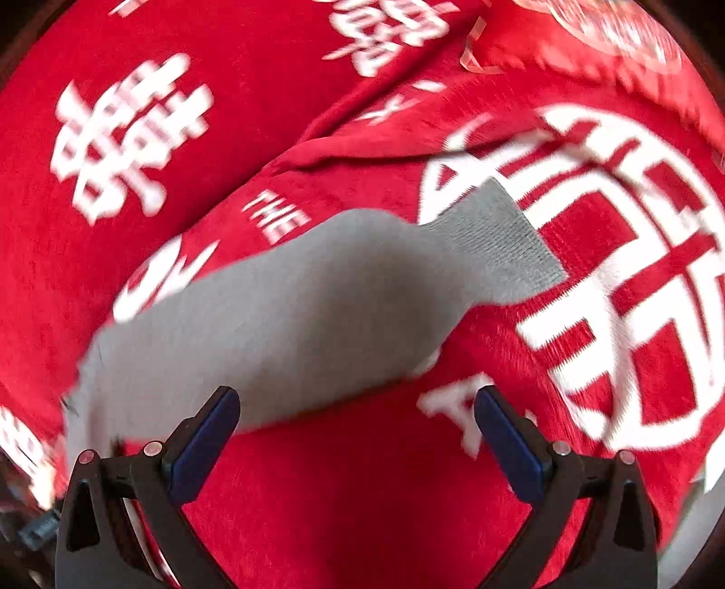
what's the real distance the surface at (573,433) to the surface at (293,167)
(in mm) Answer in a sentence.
The actual distance between the surface at (573,433) and the surface at (293,167) is close to 326 mm.

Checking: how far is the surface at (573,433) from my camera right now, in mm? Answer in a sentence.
From the viewpoint of this photo, the surface at (573,433) is 93 mm away.

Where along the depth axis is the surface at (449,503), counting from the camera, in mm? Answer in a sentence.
The distance between the lens and the surface at (449,503) is 99 mm.

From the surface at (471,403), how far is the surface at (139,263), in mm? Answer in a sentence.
The 3D distance between the surface at (471,403) and the surface at (139,263) comes to 362 mm.

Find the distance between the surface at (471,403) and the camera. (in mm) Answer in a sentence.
The scene depth at the surface at (471,403) is 118 mm.

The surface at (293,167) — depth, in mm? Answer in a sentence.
The distance from the camera to the surface at (293,167) is 271 mm.

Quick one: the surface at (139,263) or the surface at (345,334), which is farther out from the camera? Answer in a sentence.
Of the surface at (345,334) and the surface at (139,263), the one sitting further away is the surface at (139,263).

